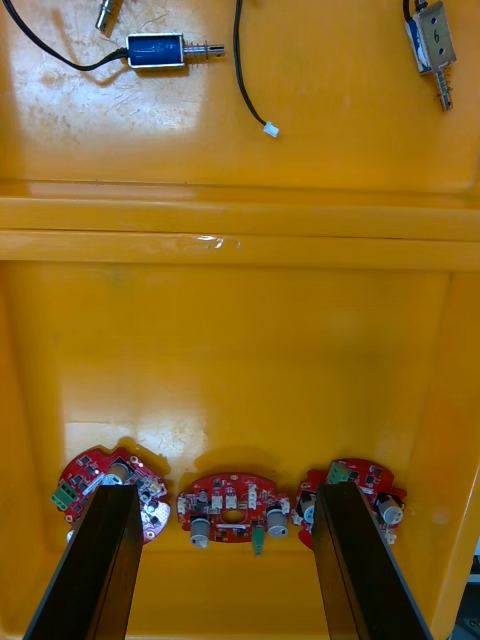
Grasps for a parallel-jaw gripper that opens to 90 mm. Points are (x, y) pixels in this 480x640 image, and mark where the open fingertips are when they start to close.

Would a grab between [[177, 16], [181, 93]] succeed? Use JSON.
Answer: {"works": true}

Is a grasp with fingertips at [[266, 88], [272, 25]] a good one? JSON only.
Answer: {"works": false, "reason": "misses"}

